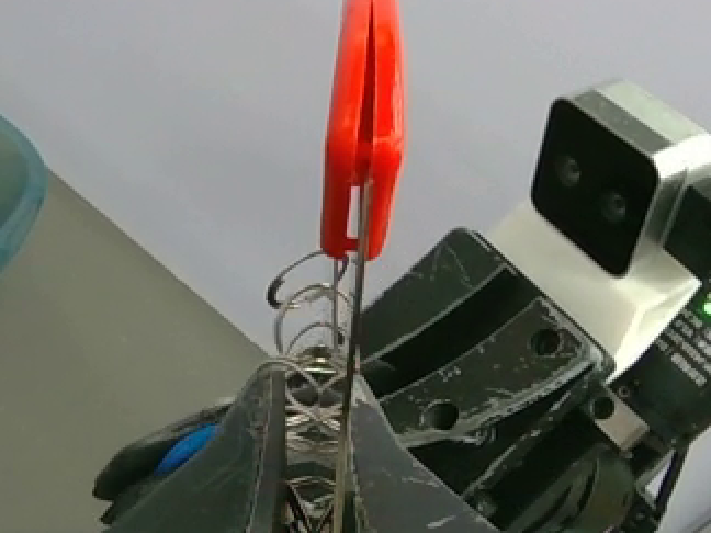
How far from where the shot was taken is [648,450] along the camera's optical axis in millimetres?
301

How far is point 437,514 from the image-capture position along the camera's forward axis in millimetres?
86

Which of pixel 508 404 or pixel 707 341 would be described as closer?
pixel 508 404

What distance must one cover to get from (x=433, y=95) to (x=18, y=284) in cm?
40.0

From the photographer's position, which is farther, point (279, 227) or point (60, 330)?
point (279, 227)

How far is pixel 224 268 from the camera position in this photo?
0.895m

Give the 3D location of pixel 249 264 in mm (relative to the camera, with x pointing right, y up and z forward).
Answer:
(-111, 2, 888)

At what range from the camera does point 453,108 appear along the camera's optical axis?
2.587 ft

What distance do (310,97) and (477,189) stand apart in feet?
0.594

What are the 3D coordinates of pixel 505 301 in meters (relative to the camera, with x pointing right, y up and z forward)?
(0.041, -0.010, 0.237)

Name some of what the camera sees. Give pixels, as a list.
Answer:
- red handle (363,108)

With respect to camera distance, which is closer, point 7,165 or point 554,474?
point 554,474

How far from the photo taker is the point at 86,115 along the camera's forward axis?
0.898 metres

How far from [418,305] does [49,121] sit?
781mm

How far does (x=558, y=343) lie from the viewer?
220mm

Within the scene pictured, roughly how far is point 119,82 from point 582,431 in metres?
0.746

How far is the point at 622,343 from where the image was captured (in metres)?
0.233

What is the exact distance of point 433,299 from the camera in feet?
0.770
